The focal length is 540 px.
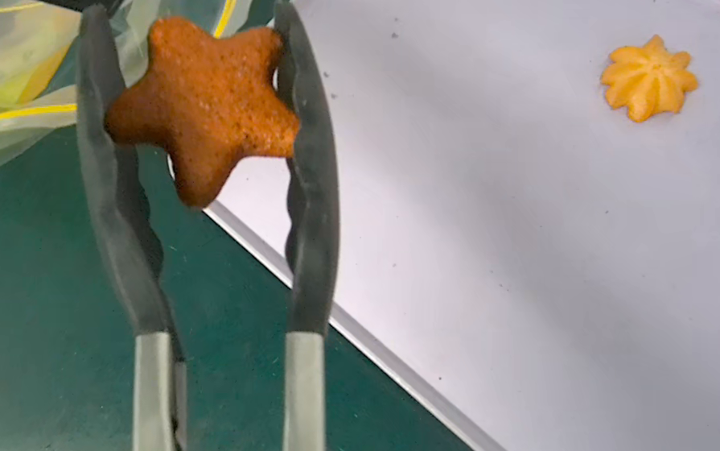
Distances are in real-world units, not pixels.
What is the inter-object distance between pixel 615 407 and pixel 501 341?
55 mm

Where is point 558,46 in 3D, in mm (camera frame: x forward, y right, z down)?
(366, 105, -91)

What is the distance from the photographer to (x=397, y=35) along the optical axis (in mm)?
367

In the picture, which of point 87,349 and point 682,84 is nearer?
point 87,349

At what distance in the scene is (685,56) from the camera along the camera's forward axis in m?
0.352

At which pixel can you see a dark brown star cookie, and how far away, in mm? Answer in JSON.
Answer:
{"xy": [208, 97], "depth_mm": 118}

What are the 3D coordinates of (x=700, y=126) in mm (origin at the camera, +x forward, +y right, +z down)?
(347, 168, -43)

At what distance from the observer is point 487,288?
11.86 inches

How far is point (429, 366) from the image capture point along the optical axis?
281mm

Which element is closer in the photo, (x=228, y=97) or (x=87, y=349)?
(x=228, y=97)

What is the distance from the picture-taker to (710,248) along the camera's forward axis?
31.8 centimetres

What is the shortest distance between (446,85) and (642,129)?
102 millimetres

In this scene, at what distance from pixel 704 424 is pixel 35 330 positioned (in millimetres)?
336

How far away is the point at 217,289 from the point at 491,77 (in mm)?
194

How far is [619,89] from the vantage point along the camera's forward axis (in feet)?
1.129

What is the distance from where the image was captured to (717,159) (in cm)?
33.9

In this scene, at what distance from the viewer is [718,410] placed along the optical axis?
0.284 metres
